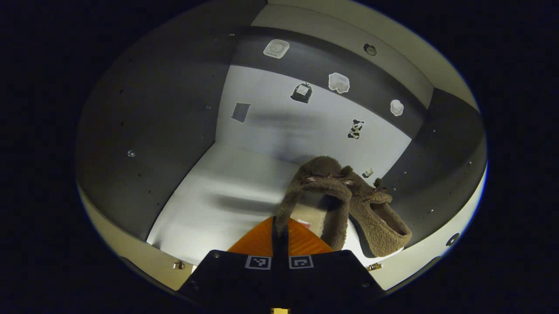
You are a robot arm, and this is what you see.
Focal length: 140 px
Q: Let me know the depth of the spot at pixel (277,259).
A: 0.065 metres
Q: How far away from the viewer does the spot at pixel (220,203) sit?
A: 0.185 metres
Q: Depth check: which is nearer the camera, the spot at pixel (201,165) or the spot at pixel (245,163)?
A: the spot at pixel (201,165)
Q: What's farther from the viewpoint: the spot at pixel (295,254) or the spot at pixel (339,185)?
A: the spot at pixel (339,185)
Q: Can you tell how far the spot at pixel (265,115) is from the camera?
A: 0.256 metres
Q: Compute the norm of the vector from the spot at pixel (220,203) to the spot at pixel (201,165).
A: 0.089 metres
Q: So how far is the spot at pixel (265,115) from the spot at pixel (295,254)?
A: 0.251 metres
